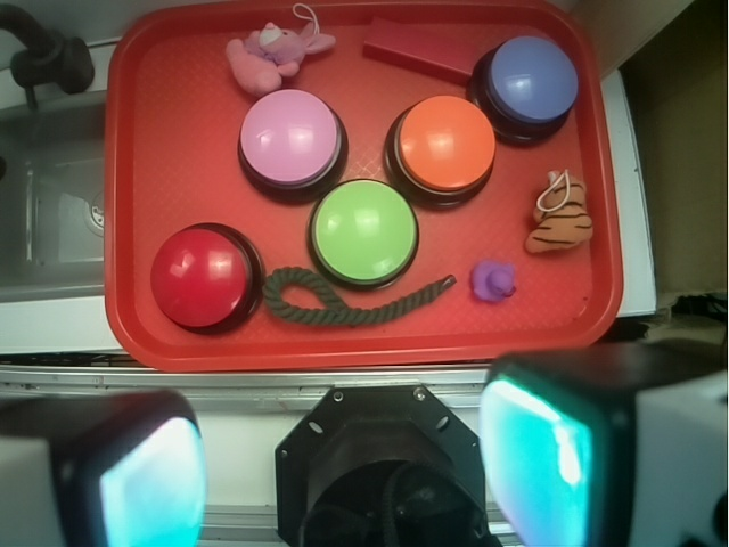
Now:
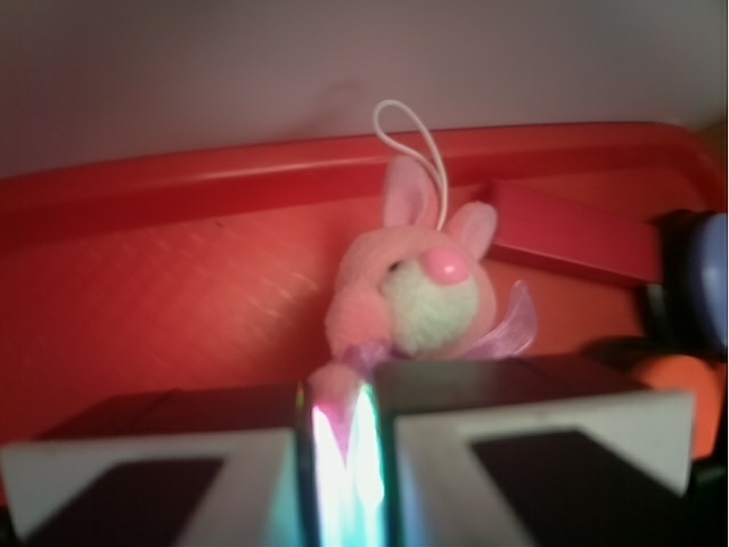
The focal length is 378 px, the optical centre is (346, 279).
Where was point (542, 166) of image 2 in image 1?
[411, 15]
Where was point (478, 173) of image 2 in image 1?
[370, 16]
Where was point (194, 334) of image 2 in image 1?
[231, 71]
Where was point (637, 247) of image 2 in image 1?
[459, 56]
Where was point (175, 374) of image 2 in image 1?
[221, 84]
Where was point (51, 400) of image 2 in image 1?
[176, 87]
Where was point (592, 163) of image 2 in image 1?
[448, 16]
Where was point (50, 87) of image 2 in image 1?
out of view
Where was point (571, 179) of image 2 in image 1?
[434, 25]
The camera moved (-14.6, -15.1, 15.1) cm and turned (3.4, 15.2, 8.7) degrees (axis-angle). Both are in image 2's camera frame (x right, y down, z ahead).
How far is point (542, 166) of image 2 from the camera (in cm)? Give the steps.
Same point in image 1: (411, 15)
Lens distortion: too large to triangulate
Depth ≈ 16.1 cm
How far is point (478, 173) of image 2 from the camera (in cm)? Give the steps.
Same point in image 1: (370, 16)
Lens distortion: too large to triangulate
Depth ≈ 15.2 cm
